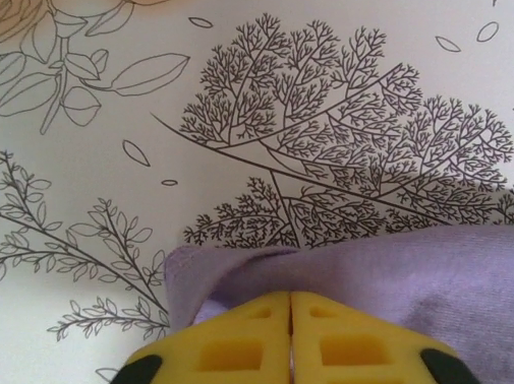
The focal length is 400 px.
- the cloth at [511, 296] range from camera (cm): 10.6
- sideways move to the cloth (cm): right 6.0
